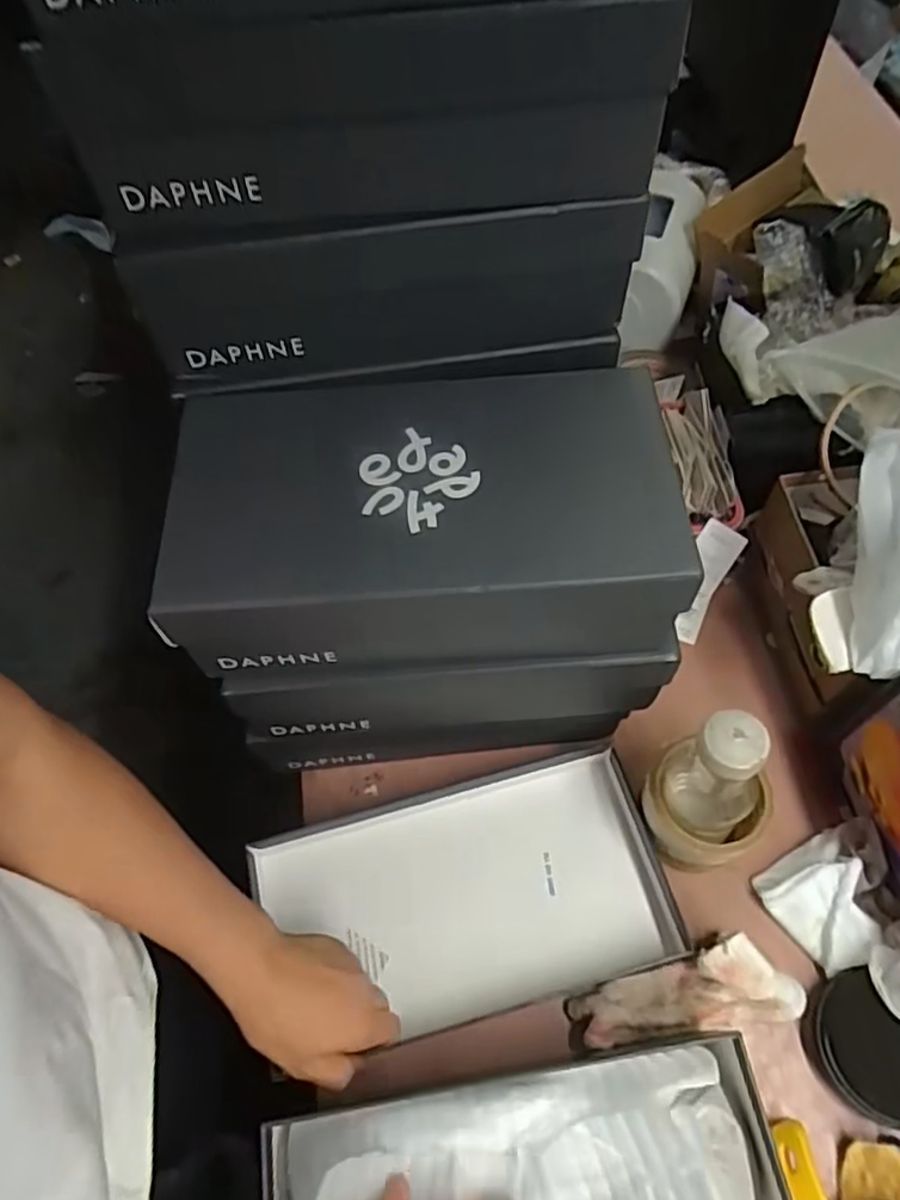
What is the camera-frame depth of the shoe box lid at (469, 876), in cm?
56.4
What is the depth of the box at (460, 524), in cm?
46.7
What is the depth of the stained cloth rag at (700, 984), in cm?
50.9
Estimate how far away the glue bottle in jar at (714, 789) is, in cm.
50.3
